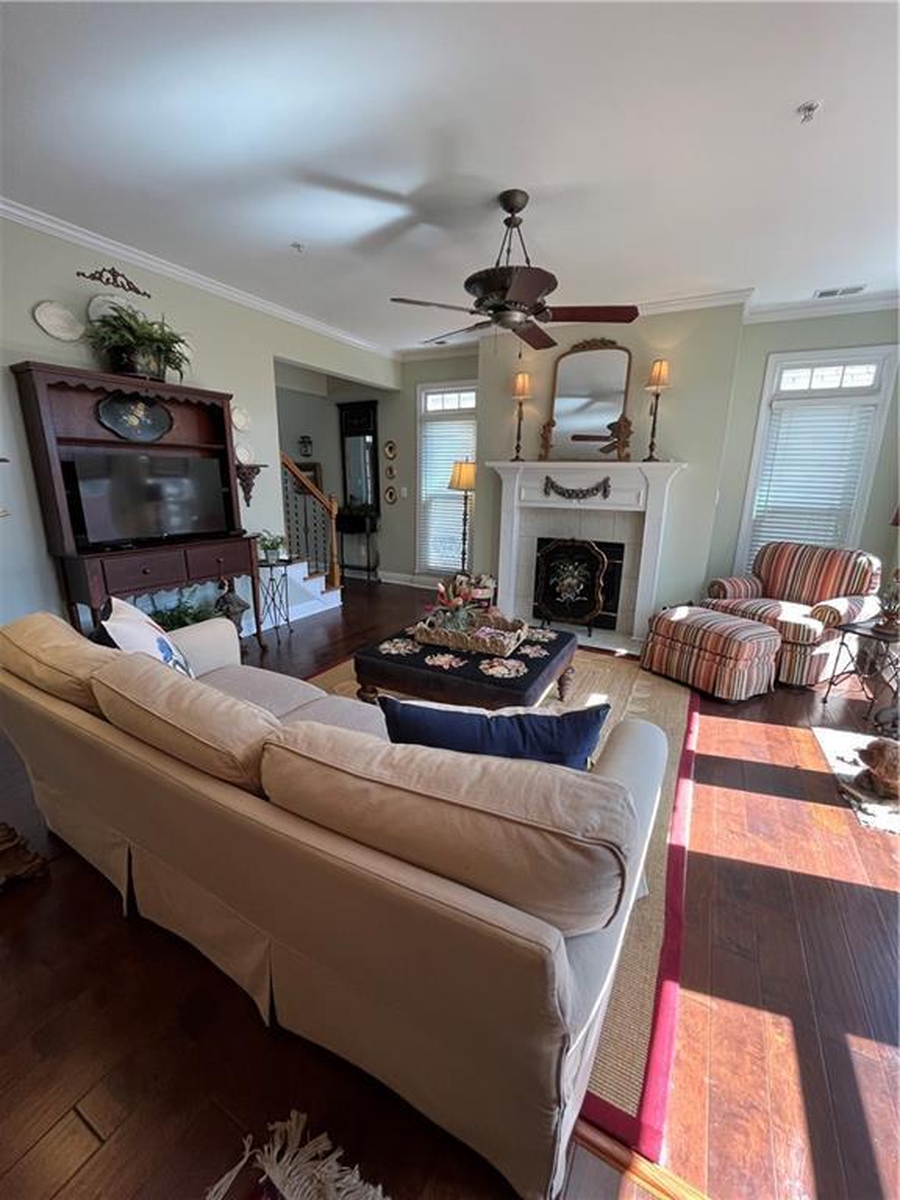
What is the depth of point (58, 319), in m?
2.873
